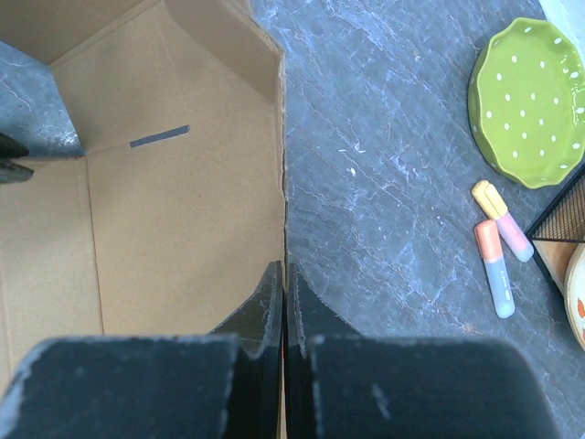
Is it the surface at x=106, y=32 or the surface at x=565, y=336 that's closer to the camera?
the surface at x=106, y=32
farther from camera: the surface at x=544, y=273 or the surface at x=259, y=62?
The surface at x=544, y=273.
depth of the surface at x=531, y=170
The depth is 425 millimetres.
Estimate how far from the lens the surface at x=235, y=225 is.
Somewhere near 191 millimetres.
